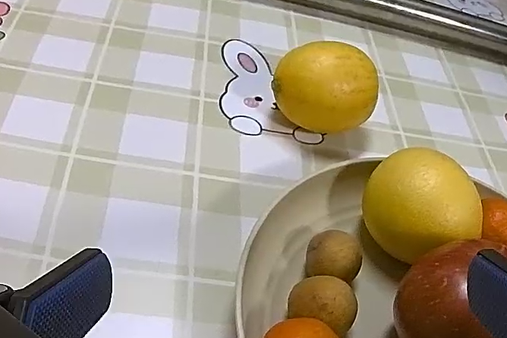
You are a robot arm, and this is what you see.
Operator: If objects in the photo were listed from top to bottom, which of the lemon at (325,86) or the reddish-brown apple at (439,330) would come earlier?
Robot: the lemon
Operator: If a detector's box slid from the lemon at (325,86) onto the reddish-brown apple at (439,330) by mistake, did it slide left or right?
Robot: right
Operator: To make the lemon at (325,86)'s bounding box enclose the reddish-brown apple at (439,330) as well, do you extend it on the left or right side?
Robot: right
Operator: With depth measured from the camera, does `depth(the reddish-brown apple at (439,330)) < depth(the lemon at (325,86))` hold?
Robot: yes
